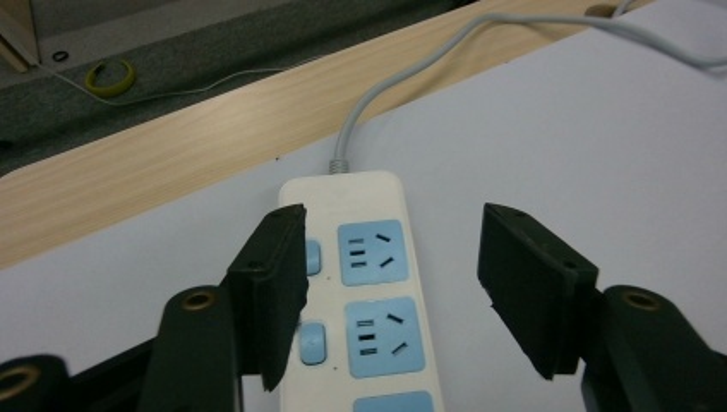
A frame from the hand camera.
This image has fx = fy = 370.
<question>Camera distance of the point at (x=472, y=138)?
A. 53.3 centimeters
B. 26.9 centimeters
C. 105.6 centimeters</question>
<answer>B</answer>
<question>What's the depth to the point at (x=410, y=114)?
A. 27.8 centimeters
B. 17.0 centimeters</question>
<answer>A</answer>
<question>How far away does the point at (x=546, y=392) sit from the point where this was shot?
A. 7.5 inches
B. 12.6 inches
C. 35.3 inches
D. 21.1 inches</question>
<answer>A</answer>
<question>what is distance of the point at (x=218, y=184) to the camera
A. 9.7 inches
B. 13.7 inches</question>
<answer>A</answer>
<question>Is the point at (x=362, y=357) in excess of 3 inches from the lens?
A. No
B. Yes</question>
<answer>B</answer>
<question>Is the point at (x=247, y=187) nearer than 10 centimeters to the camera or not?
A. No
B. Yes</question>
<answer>A</answer>
